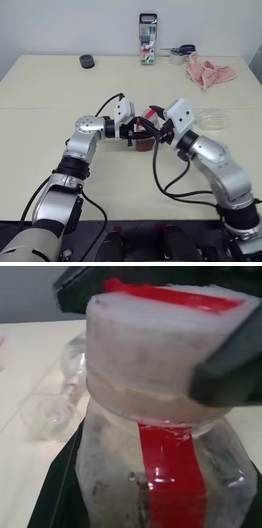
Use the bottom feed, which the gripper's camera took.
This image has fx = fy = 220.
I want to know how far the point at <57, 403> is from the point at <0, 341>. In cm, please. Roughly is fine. 35 centimetres.
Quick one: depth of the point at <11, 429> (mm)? 256 millimetres.
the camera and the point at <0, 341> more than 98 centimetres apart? No.
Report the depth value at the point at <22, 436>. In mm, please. 245 millimetres.
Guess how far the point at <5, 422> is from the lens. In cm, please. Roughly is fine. 27 centimetres.
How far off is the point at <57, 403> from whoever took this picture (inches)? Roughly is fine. 9 inches.
